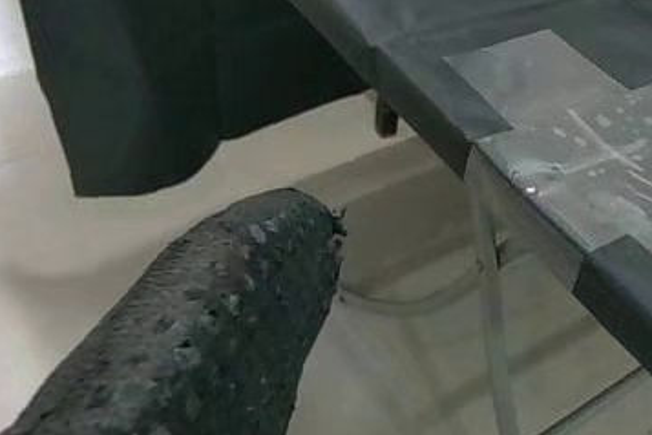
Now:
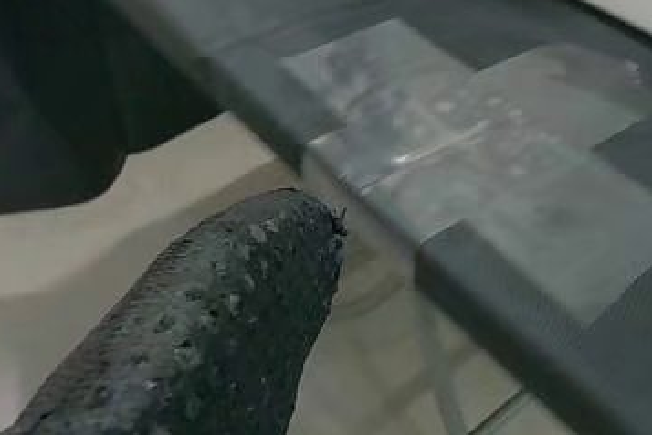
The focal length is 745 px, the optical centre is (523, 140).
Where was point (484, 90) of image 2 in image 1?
[640, 109]
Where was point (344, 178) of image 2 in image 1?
[511, 181]
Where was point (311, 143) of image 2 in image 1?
[476, 143]
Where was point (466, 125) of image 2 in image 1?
[625, 141]
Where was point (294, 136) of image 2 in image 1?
[460, 134]
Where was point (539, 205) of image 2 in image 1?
out of view
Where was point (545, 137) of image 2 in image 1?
out of view
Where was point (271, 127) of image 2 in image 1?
[432, 122]
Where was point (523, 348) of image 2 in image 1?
out of view
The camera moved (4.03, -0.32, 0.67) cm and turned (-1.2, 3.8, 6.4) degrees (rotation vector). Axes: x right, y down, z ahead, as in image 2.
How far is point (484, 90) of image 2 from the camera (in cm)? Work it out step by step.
Match in image 1: (640, 109)
Lens distortion: small
Without the rotation = (640, 109) rotated by (1.2, -3.8, -6.4) degrees = (585, 84)
Parallax in x = 585 - 484 = 101 px
Pixels from centre = 585 - 523 = 62 px
Depth = (focal length * move right - pixels from centre * move ahead) / parallax = (745 * 4.03 - 62 * 0.67) / 101 = (3002.35 - 41.54) / 101 = 2960.81 / 101 = 29.3 cm
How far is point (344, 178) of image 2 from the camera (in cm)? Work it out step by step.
Match in image 1: (511, 181)
Lens distortion: small
Without the rotation = (511, 181) rotated by (1.2, -3.8, -6.4) degrees = (465, 169)
Parallax in x = 465 - 344 = 121 px
Pixels from centre = 465 - 523 = -58 px
Depth = (focal length * move right - pixels from centre * move ahead) / parallax = (745 * 4.03 - (-58) * 0.67) / 121 = (3002.35 - (-38.86)) / 121 = 3041.21 / 121 = 25.1 cm
